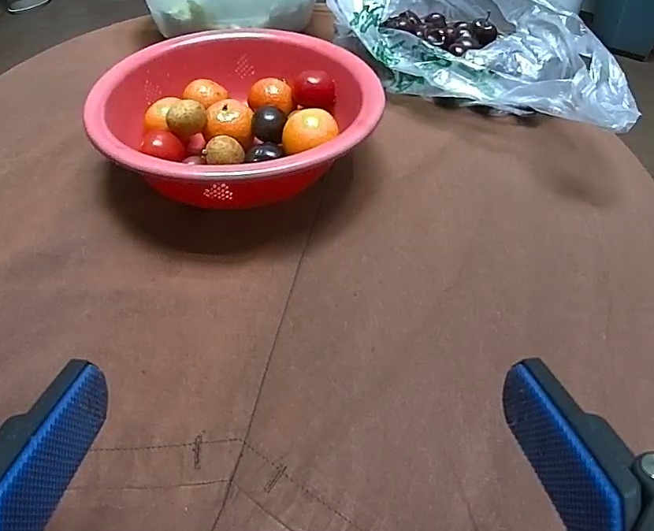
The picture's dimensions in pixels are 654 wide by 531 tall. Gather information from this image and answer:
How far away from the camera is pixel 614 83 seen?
0.985 feet

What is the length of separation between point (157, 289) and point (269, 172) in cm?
8.8

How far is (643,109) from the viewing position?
1.452 m

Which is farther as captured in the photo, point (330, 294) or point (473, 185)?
point (473, 185)

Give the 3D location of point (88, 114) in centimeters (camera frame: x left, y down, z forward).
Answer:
(14.7, -9.2, 26.2)

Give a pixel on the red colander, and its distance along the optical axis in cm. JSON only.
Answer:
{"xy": [111, 142], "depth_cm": 24.4}

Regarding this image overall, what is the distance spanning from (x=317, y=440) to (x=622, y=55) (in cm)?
234.4

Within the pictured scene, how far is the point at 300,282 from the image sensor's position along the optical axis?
262mm

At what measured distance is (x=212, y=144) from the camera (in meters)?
0.297

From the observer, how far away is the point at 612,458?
7.3cm

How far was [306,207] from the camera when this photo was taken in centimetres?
30.1

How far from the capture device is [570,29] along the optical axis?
34.5 cm

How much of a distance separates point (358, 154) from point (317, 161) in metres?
0.107

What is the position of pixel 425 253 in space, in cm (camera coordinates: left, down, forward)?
(-5.8, -0.7, 28.3)

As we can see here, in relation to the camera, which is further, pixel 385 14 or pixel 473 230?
pixel 385 14

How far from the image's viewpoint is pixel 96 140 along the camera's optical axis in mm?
244

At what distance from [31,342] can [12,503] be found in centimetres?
18.4

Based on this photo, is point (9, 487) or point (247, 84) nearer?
point (9, 487)
